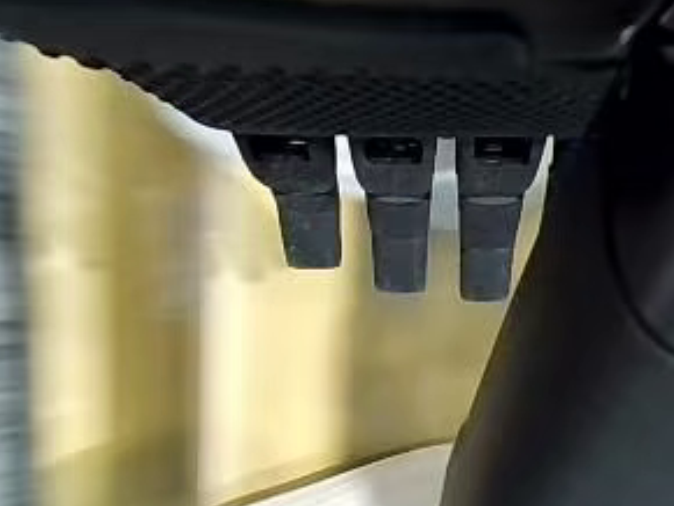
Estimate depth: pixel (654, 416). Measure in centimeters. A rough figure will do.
6

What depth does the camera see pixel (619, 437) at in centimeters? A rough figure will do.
6

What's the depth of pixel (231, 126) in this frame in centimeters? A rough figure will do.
9

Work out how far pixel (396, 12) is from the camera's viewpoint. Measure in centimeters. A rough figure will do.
5

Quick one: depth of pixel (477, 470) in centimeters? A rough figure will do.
7

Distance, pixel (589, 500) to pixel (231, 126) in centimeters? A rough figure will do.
6

